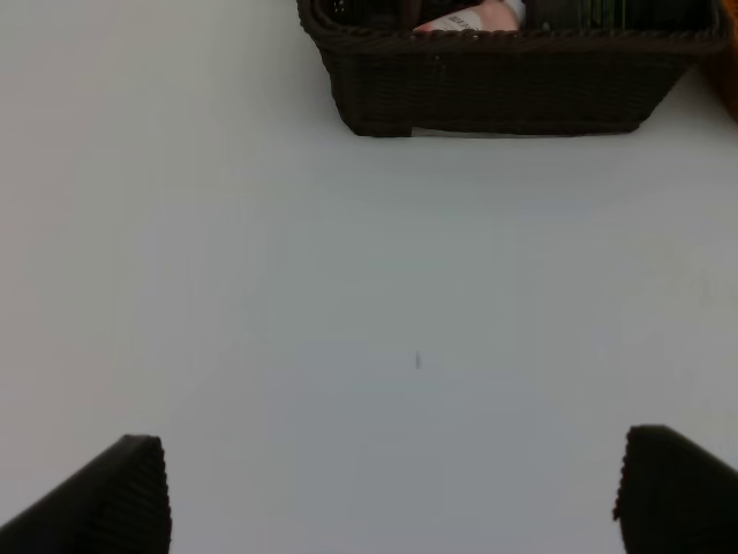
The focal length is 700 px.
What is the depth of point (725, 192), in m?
0.518
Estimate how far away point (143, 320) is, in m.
0.426
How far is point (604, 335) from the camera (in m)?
0.437
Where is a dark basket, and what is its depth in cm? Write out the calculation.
Location: (507, 87)
Edge pixels: (326, 68), (688, 68)
Size in pixels = 688 − 326 = 362 px
Physical size ≈ 24.3 cm
Distance = focal length × physical size ÷ size in pixels = 700 × 24.3 ÷ 362 = 47.0 cm
